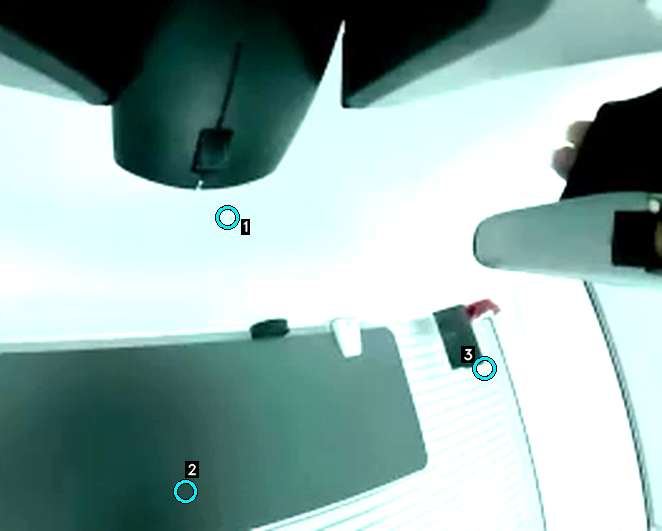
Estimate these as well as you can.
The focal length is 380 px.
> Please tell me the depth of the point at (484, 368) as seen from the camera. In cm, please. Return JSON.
{"value_cm": 80.9}
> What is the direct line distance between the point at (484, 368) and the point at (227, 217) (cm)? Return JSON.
{"value_cm": 73.4}
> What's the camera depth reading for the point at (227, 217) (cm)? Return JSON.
{"value_cm": 24.6}
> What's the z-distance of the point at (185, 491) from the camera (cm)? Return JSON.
{"value_cm": 35.0}
